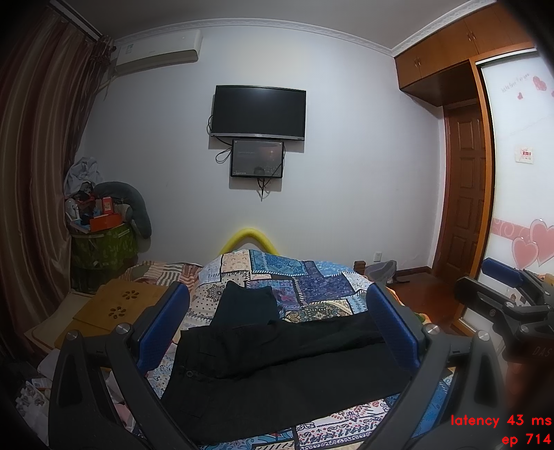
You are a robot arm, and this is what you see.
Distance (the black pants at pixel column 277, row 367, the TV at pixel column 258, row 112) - 5.3 feet
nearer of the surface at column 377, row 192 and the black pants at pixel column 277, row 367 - The black pants at pixel column 277, row 367
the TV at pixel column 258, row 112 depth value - 4.9 feet
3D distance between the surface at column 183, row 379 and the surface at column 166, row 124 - 5.8 feet
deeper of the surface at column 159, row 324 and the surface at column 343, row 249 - The surface at column 343, row 249
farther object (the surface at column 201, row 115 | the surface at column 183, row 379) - The surface at column 201, row 115
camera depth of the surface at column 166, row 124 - 4.7 feet
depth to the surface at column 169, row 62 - 4.3 feet
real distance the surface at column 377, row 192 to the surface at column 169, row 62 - 7.5 feet
